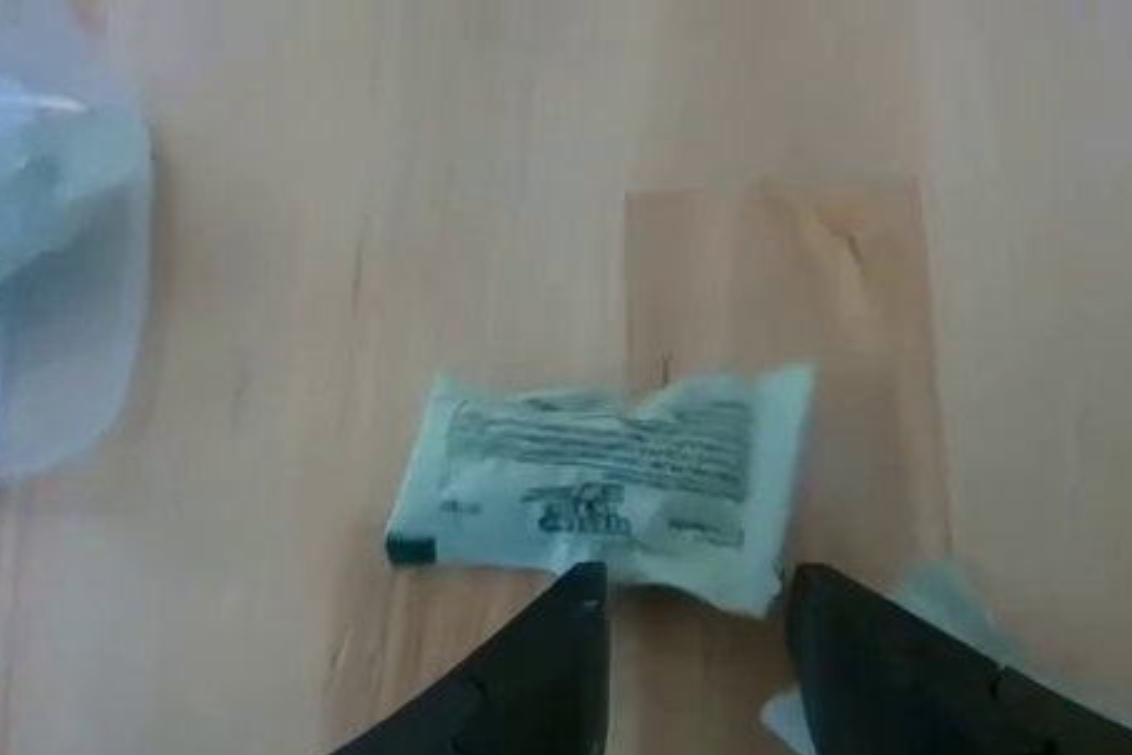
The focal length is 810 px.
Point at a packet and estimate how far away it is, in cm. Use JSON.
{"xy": [561, 478], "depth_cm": 10.1}
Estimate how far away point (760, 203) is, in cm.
10.8
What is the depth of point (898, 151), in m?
0.107
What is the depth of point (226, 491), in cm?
10.9
